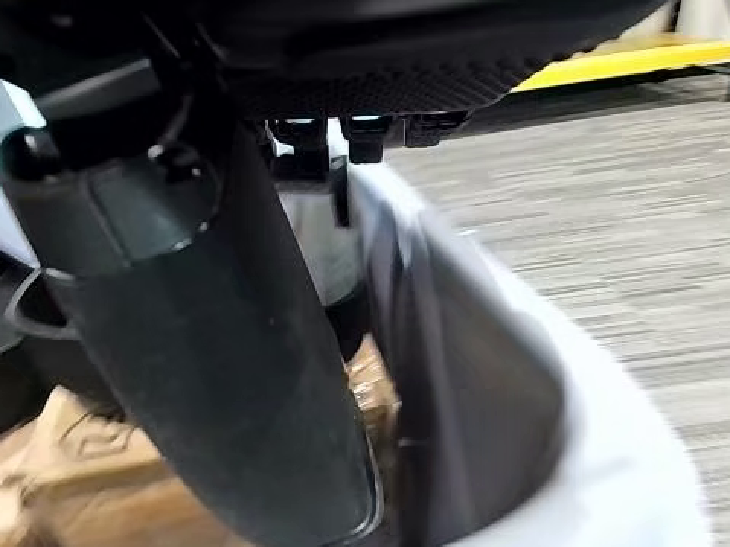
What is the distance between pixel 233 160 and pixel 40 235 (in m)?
0.03

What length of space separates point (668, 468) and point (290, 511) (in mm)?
72

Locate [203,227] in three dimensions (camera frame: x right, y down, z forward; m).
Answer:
(-0.023, -0.007, 0.064)

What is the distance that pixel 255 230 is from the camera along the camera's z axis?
0.07 metres

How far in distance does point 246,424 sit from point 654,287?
996 mm

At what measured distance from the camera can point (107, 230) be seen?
0.06 m

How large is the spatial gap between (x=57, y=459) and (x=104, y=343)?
0.17 meters

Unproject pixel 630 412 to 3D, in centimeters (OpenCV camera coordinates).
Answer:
(5.5, 2.9, 10.1)

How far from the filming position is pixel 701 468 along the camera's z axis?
23.51 inches

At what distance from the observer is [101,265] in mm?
60

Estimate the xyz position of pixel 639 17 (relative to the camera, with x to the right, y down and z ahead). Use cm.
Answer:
(3.2, -3.0, 5.8)

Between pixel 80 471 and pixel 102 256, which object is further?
pixel 80 471

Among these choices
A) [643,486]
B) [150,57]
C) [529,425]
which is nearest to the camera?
[150,57]

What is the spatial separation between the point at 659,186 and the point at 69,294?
1399mm

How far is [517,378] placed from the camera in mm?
126

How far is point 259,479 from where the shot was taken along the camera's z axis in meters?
0.08

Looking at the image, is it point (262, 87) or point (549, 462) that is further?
point (549, 462)

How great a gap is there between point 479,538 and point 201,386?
55 millimetres

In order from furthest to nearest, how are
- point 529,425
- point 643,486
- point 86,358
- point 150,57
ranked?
point 86,358 > point 529,425 > point 643,486 > point 150,57

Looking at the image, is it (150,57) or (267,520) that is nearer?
(150,57)

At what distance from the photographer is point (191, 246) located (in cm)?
6.3

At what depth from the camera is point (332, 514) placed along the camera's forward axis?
0.10 metres

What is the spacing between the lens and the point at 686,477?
0.09m
